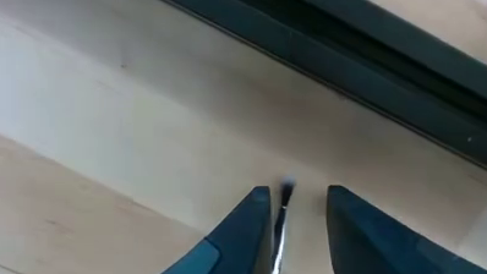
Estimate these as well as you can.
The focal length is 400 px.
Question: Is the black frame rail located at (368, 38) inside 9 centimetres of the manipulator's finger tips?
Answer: yes

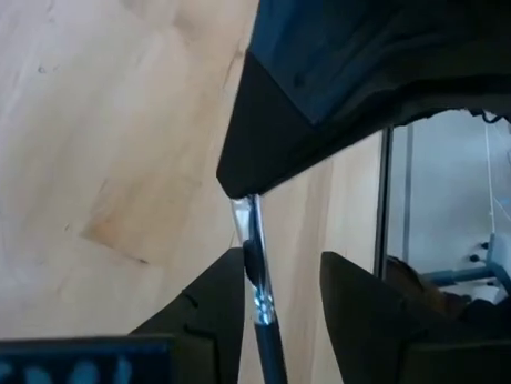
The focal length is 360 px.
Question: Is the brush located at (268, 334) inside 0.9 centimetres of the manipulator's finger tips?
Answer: no

